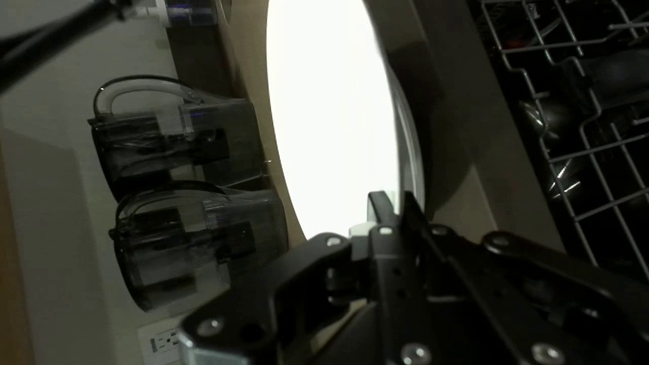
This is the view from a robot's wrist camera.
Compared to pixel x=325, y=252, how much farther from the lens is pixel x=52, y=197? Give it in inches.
23.2 inches

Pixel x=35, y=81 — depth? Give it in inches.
29.3 inches

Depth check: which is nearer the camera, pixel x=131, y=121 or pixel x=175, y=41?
Pixel x=131, y=121

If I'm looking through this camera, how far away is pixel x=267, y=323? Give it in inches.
3.5 inches

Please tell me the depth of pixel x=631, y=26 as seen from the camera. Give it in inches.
15.1 inches

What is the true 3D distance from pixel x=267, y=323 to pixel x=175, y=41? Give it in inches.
34.6 inches

